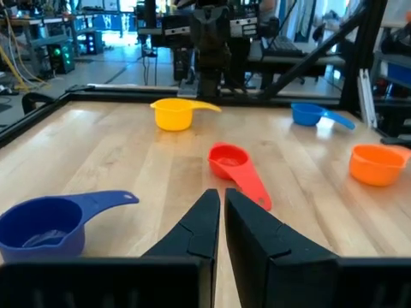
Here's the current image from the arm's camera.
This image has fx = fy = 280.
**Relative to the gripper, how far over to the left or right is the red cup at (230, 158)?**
0.040 metres to the right

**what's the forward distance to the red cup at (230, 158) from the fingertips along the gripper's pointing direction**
about 0.319 metres

